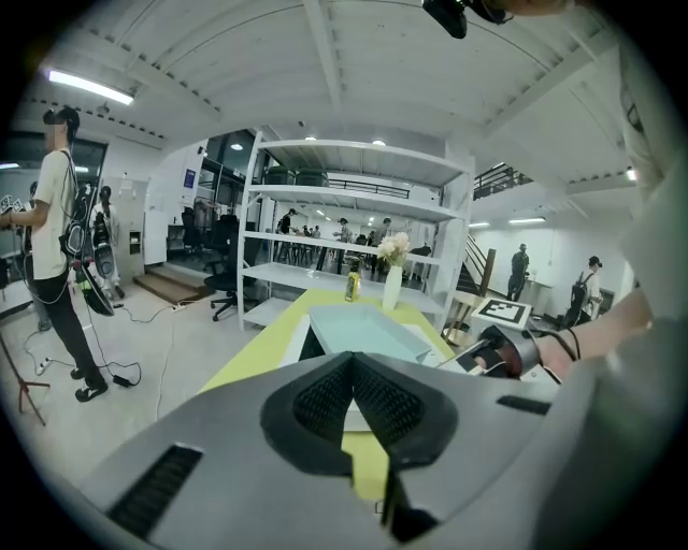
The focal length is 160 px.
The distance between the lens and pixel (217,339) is 125.3 centimetres.
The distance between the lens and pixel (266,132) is 435.5 centimetres.
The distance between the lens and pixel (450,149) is 149.5 centimetres.
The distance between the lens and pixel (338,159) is 139.4 centimetres.
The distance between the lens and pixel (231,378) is 24.9 centimetres.
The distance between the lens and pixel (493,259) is 333.9 centimetres.
